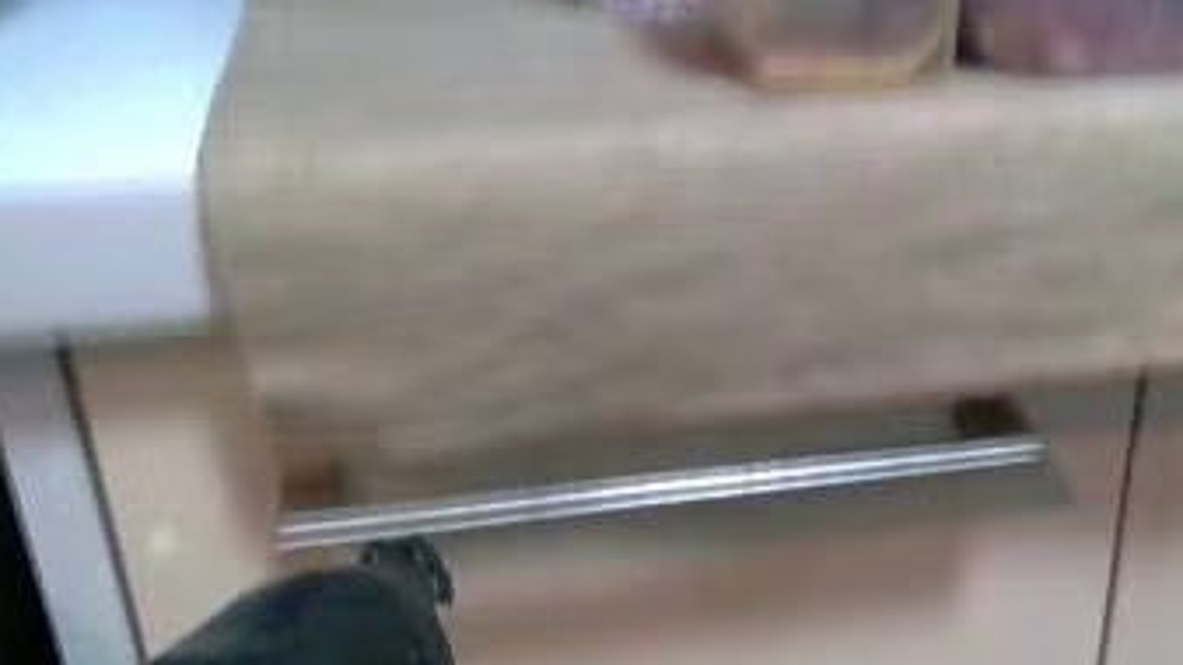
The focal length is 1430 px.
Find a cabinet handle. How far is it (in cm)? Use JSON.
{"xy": [992, 432], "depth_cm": 40.1}
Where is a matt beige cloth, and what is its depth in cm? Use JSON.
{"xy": [502, 229], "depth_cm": 32.2}
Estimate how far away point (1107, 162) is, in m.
0.352
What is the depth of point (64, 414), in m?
0.335
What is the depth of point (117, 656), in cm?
37.0
